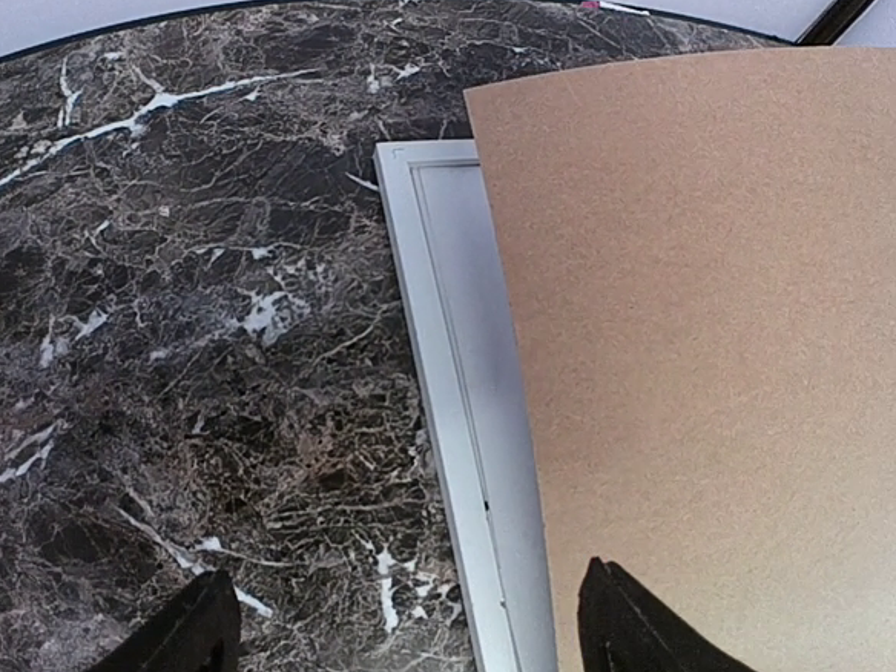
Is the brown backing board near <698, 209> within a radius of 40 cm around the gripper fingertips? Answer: yes
